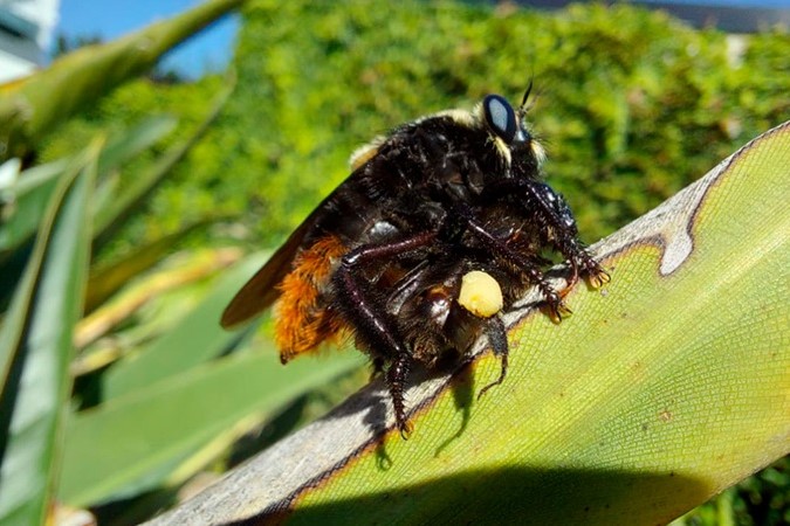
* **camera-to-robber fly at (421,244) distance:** 0.079 m.
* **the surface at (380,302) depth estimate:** 0.078 m.
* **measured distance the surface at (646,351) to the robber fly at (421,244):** 0.022 m.
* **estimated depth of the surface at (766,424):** 0.059 m.
